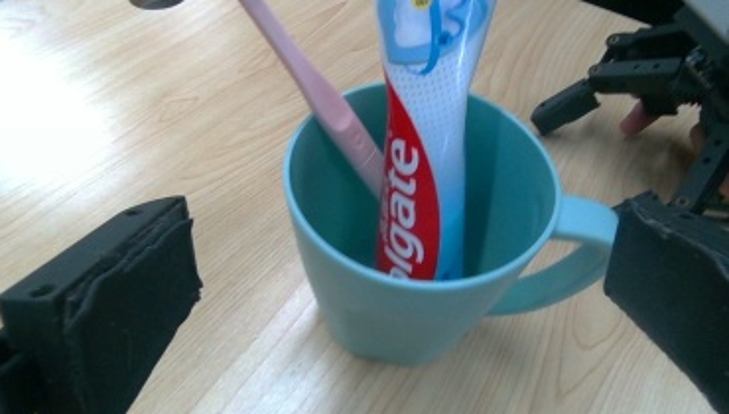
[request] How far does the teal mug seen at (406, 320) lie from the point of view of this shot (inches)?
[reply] 5.1
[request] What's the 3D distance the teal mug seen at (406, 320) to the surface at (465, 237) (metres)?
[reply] 0.065
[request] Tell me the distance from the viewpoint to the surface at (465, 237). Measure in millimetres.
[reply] 183
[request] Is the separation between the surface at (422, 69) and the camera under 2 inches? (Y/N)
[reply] N.
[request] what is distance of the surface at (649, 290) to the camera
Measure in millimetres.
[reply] 78
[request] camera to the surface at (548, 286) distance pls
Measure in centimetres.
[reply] 17.3
